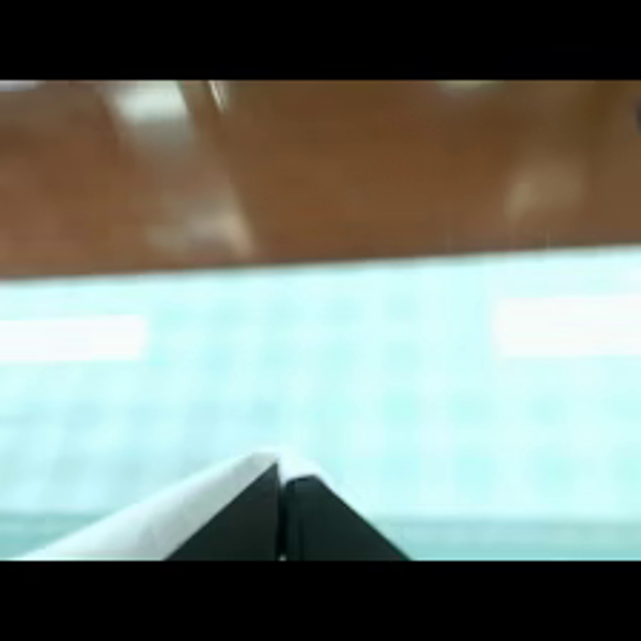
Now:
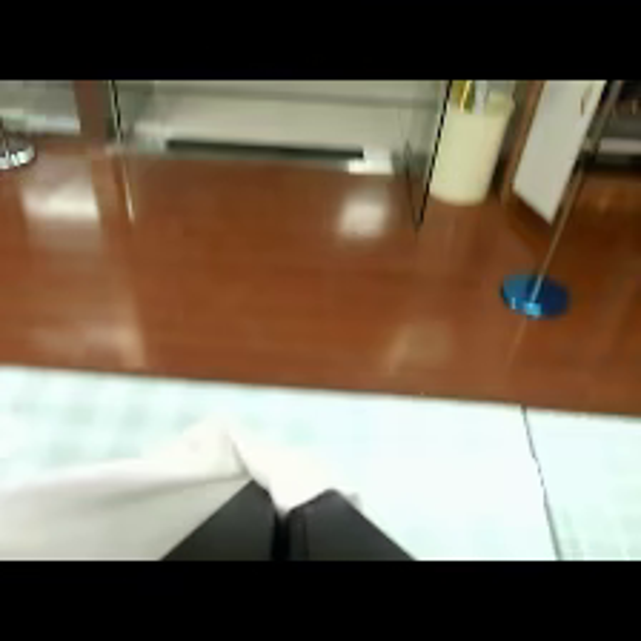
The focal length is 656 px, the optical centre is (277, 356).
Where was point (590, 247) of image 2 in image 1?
out of view
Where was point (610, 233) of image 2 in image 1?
out of view
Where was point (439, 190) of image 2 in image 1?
out of view
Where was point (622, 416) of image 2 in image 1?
out of view
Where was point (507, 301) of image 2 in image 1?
out of view
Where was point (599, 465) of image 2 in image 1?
out of view
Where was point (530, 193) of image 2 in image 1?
out of view
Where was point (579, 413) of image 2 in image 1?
out of view
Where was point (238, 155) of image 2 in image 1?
out of view
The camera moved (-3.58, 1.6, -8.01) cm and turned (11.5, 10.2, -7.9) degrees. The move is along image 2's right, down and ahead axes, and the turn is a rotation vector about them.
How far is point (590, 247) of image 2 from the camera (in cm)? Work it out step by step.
Same point in image 1: out of view, so can't triangulate
Depth ~ 123.6 cm
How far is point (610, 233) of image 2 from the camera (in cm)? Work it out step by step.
Same point in image 1: out of view, so can't triangulate
Depth ~ 127.6 cm
